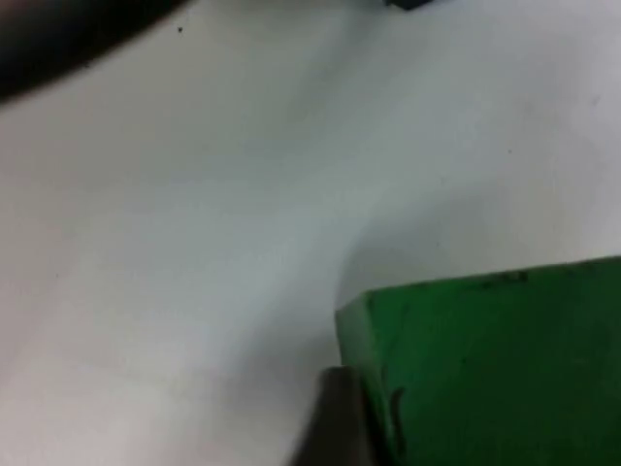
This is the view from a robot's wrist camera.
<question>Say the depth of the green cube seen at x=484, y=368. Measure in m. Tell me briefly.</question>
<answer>Roughly 0.095m from the viewpoint.</answer>
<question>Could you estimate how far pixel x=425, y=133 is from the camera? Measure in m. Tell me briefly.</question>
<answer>Somewhere near 0.160m.</answer>
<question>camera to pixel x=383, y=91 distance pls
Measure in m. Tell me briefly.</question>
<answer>0.161m from the camera.</answer>
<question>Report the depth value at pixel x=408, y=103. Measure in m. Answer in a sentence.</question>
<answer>Its depth is about 0.161m.</answer>
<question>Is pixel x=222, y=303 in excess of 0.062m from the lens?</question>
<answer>Yes</answer>
